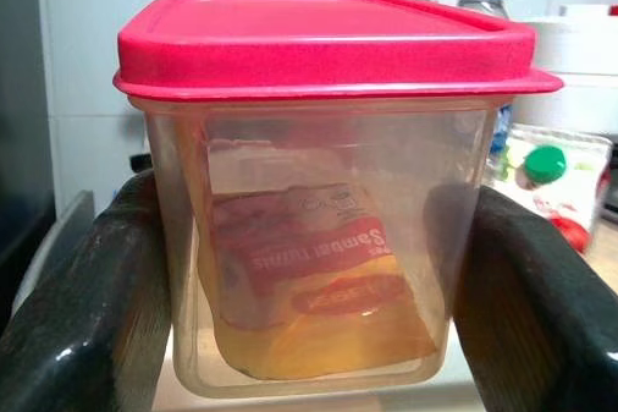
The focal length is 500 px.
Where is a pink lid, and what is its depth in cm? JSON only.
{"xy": [199, 45], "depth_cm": 6.1}
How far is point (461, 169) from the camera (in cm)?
7.6
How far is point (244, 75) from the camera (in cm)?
6.3
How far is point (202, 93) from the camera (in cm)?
6.3
